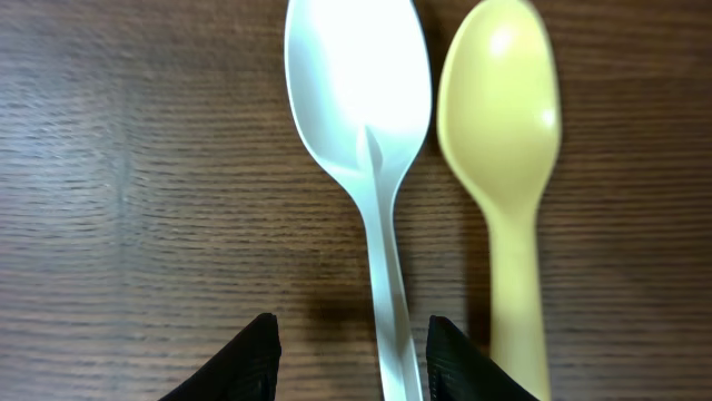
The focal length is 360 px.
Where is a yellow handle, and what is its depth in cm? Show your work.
Location: (517, 322)
Endpoints: (491, 313), (541, 308)
Size in pixels = sqrt((541 - 491)**2 + (313 - 308)**2) = 50 px
True size ~ 1.3 cm
Distance = focal length * true size / size in pixels = 360 * 1.3 / 50 = 9.4 cm
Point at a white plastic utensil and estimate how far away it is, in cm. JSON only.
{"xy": [357, 67], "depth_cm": 9.1}
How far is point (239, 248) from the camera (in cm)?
10.6
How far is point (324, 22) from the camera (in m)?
0.089
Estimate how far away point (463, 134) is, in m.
0.095
